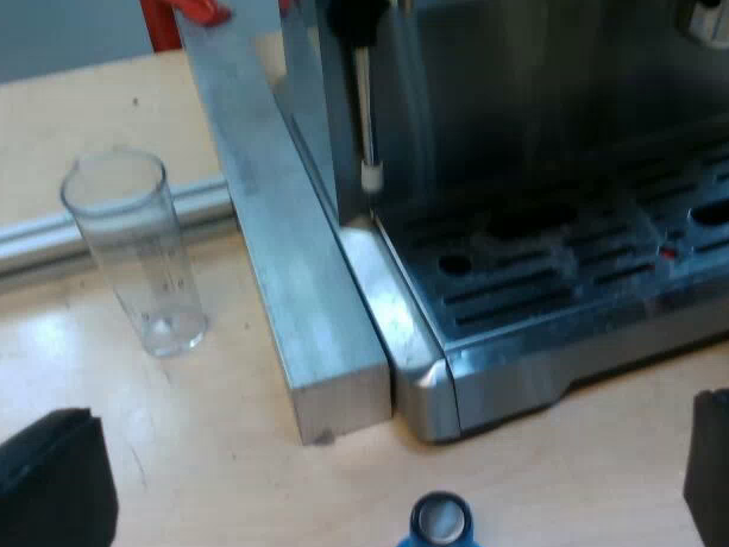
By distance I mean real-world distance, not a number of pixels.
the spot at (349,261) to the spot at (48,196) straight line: 0.279 meters
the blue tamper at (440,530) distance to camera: 0.278 meters
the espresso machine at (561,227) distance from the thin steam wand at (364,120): 0.130 meters
